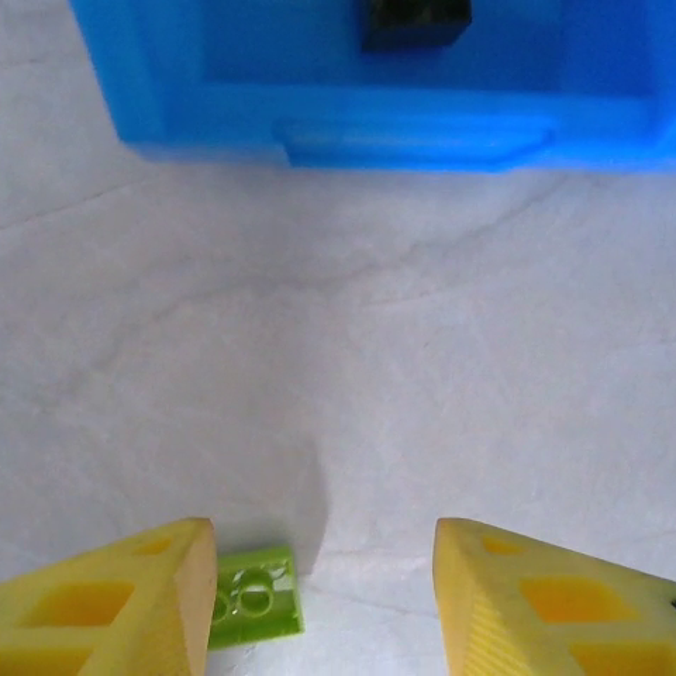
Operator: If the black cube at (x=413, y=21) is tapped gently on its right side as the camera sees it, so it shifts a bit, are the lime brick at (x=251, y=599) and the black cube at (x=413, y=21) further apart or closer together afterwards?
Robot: closer together
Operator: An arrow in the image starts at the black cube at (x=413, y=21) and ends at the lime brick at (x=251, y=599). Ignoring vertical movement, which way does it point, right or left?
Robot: left
